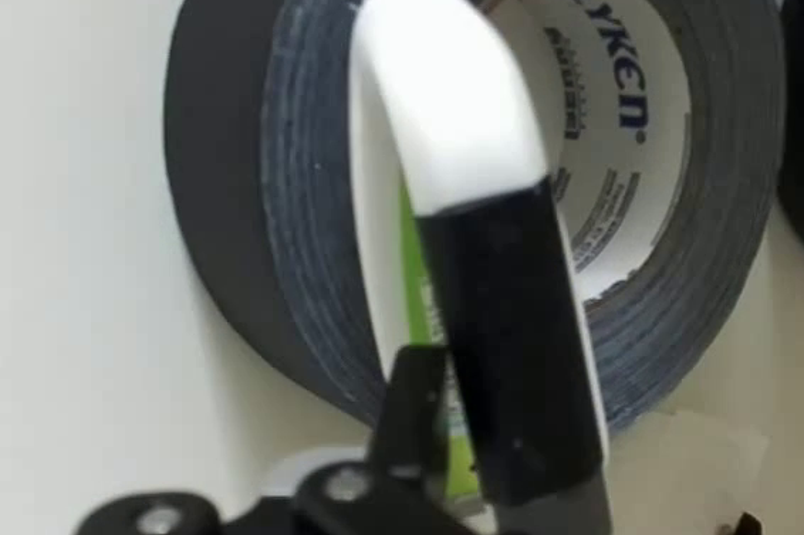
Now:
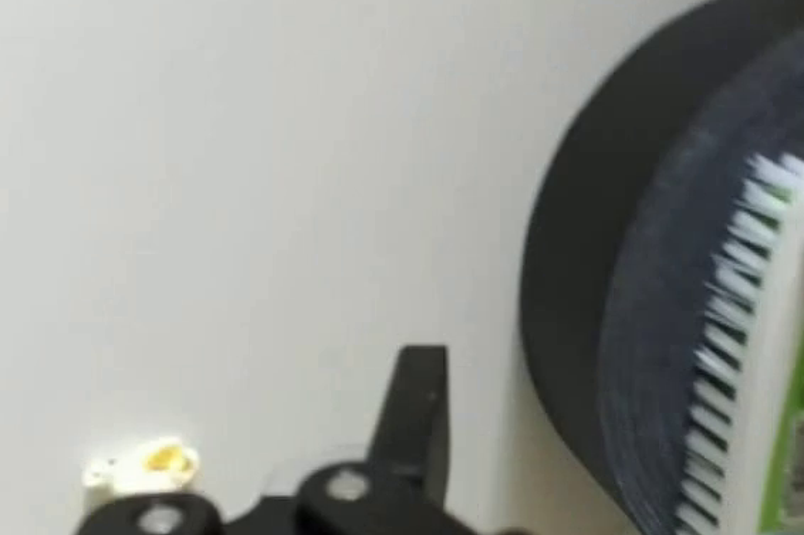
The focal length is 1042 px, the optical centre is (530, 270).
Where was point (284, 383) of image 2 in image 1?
out of view
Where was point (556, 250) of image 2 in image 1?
[205, 165]
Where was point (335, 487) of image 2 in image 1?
on the gripper
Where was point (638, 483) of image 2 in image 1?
[373, 383]
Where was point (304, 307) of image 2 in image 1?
out of view
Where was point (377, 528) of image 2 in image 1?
on the gripper
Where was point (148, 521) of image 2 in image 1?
on the gripper
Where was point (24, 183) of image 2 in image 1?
out of view
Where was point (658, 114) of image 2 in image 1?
out of view
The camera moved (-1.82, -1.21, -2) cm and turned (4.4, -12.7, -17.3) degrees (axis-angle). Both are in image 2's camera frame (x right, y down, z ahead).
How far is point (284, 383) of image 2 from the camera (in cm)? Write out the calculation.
In image 1: out of view, so can't triangulate
Depth by eye ≈ 25.1 cm
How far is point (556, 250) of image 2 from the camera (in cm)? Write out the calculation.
In image 1: (205, 165)
Lens distortion: small
Without the rotation = (205, 165) rotated by (-4.4, 12.7, 17.3) degrees = (475, 193)
Shift in x = 475 − 556 = -81 px
Pixels from centre = 475 − 530 = -55 px
Depth = (focal length × move right − pixels from centre × move ahead) / shift = (1042 × (-1.82) − (-55) × (-2)) / (-81) = (-1896.44 − 110) / (-81) = -2006.44 / (-81) = 24.8 cm
